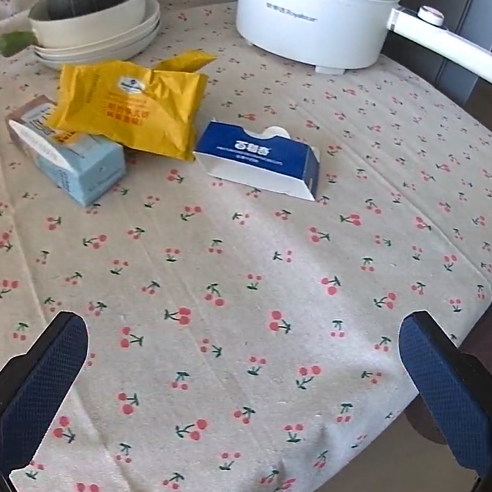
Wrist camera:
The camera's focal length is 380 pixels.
When the crumpled yellow wrapper is moved to the torn blue box located at x=257, y=160, does it go right or left in the photo? Right.
Moving the torn blue box located at x=257, y=160 toward the light blue carton located at x=80, y=163: is that a move to the left or to the right in this view? Left.
